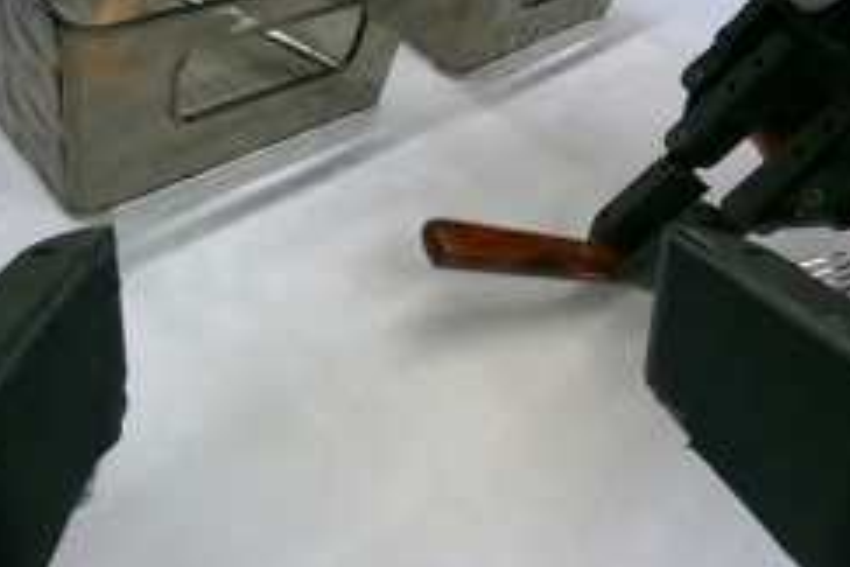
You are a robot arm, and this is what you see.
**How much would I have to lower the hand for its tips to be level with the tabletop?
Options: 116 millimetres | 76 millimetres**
116 millimetres

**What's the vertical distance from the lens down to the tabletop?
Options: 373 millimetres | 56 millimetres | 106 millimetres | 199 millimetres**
199 millimetres

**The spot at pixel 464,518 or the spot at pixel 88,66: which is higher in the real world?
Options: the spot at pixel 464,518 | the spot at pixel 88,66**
the spot at pixel 88,66

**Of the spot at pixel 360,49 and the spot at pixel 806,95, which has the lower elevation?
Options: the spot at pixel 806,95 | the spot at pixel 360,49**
the spot at pixel 360,49

